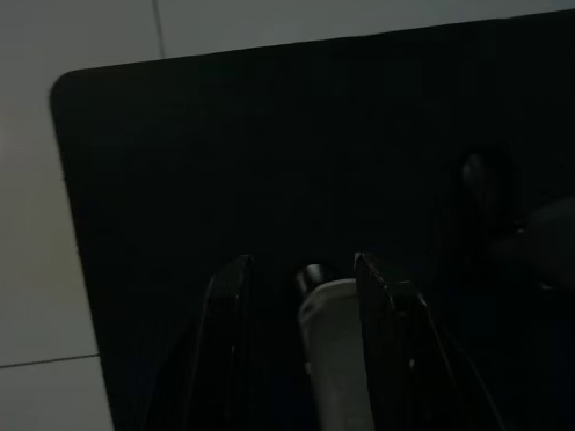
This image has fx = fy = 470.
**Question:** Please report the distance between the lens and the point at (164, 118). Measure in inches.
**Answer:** I'd say 22.8 in.

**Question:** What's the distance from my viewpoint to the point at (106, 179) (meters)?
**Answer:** Around 0.574 m.

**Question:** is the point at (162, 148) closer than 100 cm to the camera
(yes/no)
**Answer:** Yes.

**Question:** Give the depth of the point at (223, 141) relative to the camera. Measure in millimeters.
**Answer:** About 587 mm.

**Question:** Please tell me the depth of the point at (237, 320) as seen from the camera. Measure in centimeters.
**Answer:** The camera is 7.7 cm from the point at (237, 320).

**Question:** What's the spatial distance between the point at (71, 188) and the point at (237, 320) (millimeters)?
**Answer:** roughly 558 mm

